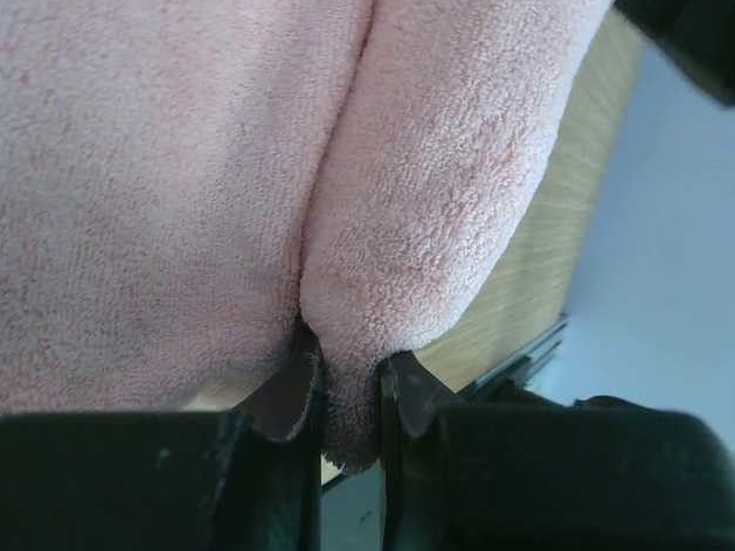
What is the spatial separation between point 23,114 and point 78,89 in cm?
1.2

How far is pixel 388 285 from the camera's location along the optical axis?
0.121 metres

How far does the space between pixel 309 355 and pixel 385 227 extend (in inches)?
1.59

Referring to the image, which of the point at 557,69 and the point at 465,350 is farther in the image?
the point at 465,350

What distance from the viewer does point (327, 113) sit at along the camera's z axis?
0.447ft

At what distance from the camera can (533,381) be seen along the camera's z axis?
65.0 centimetres

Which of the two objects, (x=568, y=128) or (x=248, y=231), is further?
(x=568, y=128)

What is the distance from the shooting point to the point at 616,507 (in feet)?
0.098

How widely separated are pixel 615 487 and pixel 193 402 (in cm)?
13.2

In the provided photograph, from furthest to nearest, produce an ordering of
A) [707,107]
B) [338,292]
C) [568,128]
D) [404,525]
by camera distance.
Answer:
[707,107], [568,128], [338,292], [404,525]

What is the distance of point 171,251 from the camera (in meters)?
0.118

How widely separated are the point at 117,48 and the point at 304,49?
0.050 metres

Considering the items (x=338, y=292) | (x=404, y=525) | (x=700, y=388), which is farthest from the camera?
(x=700, y=388)

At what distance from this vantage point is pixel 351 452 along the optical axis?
0.117 m

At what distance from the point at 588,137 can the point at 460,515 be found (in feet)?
1.742

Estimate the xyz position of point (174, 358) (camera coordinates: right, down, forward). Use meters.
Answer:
(-0.053, 0.023, 0.126)

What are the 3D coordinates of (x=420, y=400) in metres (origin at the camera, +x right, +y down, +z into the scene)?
(0.010, 0.023, 0.085)

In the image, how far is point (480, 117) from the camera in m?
0.132

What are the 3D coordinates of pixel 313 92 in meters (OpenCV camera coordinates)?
(-0.016, -0.053, 0.132)

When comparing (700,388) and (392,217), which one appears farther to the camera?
(700,388)

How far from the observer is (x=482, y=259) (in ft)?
0.446

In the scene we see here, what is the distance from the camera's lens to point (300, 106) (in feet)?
0.431

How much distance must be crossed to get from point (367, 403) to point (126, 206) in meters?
0.076
